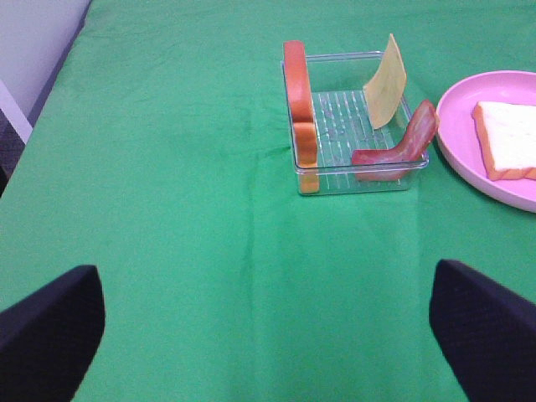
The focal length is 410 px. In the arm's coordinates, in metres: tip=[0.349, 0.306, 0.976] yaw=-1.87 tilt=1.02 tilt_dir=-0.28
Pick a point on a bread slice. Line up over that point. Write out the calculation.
Bread slice: at (505, 125)
Spot straight below the gripper: below the picture
Gap right in the picture ~ 0.261 m
Gap up in the picture ~ 0.280 m
Picture right, in the arm's axes = (cos(yaw), sin(yaw)) = (cos(-1.87), sin(-1.87)) = (-0.295, -0.956)
Picture up, in the arm's axes = (-sin(yaw), cos(yaw)) = (0.956, -0.295)
Move = gap right * picture right + gap up * picture up = 0.261 * (-0.295, -0.956) + 0.280 * (0.956, -0.295) = (0.191, -0.332) m
Goal = tip + move = (0.349, 0.306) + (0.191, -0.332) = (0.540, -0.026) m
Length of the move = sqrt(0.191**2 + (-0.332)**2) = 0.383 m
Already lined up (within 0.02 m)? 0.383 >= 0.02, so no
